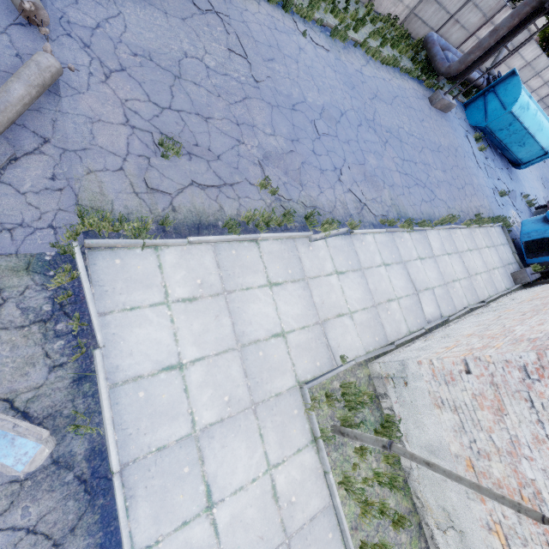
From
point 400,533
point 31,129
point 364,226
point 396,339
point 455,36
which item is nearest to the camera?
point 31,129

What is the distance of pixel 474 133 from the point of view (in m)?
17.2

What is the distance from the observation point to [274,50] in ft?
27.7

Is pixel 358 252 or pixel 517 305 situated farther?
pixel 517 305

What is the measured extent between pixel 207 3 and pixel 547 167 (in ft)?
119

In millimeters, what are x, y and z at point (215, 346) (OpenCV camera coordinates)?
(-988, 1219, 4617)

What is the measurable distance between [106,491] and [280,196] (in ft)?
19.4

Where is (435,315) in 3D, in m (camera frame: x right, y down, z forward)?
(4.93, 1.25, 8.41)

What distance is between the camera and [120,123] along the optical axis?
16.4 ft

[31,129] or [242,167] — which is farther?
[242,167]

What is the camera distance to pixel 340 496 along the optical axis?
4.94m

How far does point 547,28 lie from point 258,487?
42.0 meters

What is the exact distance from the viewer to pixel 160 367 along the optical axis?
4.09 meters

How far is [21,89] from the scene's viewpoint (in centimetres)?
402

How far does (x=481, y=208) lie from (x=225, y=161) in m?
13.8

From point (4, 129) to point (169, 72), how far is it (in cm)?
350

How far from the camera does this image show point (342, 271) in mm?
6867

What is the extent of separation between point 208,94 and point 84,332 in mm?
5740

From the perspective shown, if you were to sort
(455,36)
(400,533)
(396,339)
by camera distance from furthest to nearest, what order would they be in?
(455,36), (396,339), (400,533)

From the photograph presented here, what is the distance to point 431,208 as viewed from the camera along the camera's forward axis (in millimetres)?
10727

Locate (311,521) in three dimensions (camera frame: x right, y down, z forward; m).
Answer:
(0.61, 4.08, 4.52)

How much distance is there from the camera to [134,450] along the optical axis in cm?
362

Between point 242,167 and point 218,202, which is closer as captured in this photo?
point 218,202
